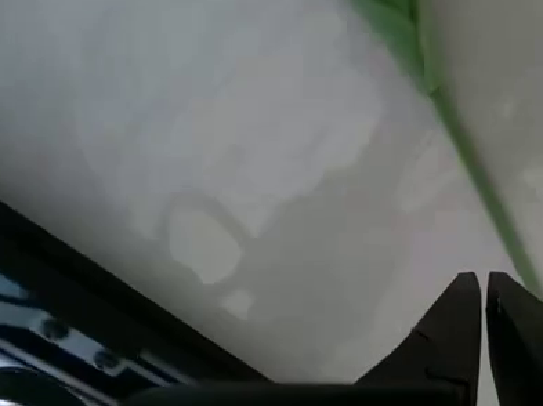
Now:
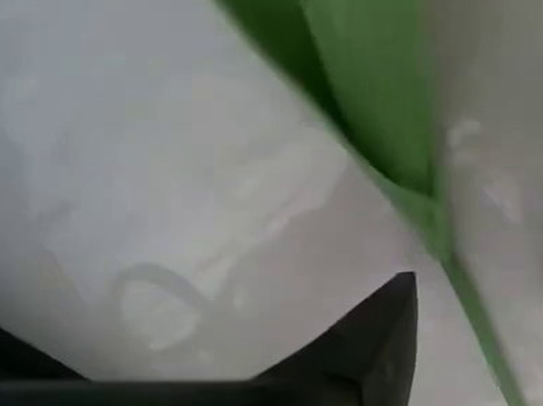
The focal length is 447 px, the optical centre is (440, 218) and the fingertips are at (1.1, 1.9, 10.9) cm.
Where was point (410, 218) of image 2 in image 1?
[400, 56]
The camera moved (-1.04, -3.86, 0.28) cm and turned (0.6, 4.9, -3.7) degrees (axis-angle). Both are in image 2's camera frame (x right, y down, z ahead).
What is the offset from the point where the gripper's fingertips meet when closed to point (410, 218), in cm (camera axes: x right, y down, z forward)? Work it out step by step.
In image 1: (400, 56)
Lens distortion: small
Without the rotation = (400, 56) rotated by (-0.6, -4.9, 3.7) degrees = (372, 56)
Shift in y = 56 - 218 = -162 px
Pixels from centre = 56 - 218 = -162 px
Depth = (focal length × move down - pixels from centre × move ahead) / shift = (447 × (-3.86) - (-162) × 0.28) / (-162) = (-1725.42 - (-45.36)) / (-162) = -1680.06 / (-162) = 10.4 cm
Right of the camera = (x - centre x) × depth / focal length = (410 - 440) × 10.4 / 447 = -0.7 cm
Down from the camera = (y - centre y) × depth / focal length = (218 - 218) × 10.4 / 447 = 0.0 cm
From the fingertips = (right, down, depth) - fingertips = (-0.7, 0.0, 10.4) - (1.1, 1.9, 10.9) = (-1.8, -1.9, -0.5) cm
If I closed now, would that point be between the fingertips? no
